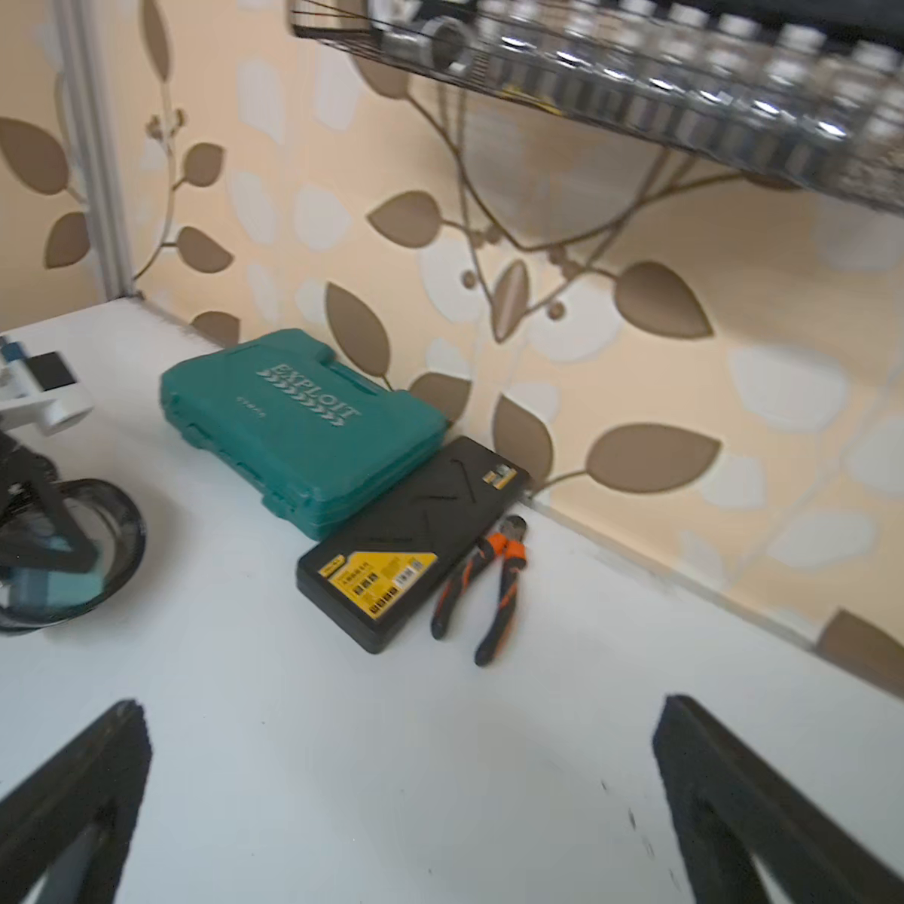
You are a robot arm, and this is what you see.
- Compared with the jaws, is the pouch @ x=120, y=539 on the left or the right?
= left
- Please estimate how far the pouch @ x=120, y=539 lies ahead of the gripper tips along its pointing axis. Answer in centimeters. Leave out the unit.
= 22.7
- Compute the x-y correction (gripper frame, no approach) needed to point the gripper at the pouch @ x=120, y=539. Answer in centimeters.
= 19.5 to the left, then 12.9 down
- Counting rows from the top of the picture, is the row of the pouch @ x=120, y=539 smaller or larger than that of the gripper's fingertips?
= smaller
